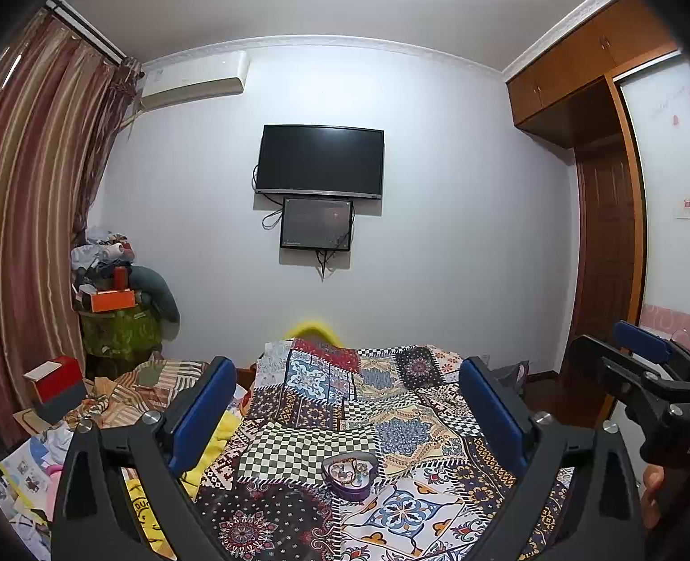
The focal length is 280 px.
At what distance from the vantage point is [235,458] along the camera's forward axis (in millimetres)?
408

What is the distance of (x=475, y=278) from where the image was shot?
1674 mm

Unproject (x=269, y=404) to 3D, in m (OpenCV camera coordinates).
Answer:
(-0.195, 0.320, 0.642)

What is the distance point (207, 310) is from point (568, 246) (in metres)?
2.752

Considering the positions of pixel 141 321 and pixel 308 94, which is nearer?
pixel 141 321

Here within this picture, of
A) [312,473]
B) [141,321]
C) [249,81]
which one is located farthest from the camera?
[249,81]

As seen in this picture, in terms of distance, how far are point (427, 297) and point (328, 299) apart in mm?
616

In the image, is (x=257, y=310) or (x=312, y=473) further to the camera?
(x=257, y=310)

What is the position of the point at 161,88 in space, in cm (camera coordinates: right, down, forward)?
(-129.4, -134.7, 124.8)

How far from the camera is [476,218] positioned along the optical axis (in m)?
1.630

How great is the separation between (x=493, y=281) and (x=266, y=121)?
1826mm

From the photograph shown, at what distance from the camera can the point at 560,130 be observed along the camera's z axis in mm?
1375

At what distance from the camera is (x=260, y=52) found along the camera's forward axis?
1400mm

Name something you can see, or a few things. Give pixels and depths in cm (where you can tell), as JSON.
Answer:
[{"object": "patchwork bedspread", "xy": [392, 423], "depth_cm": 55.5}, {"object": "cluttered stand", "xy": [118, 315], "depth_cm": 109.7}, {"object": "wardrobe", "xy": [607, 262]}, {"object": "small purple heart-shaped jewelry box", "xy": [349, 476], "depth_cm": 37.8}, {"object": "TV", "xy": [320, 161], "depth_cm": 146.5}]

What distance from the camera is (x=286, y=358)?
2.620ft

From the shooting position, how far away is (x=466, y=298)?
1686 mm

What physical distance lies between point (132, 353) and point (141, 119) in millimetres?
1676

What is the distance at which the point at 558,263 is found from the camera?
5.628 feet
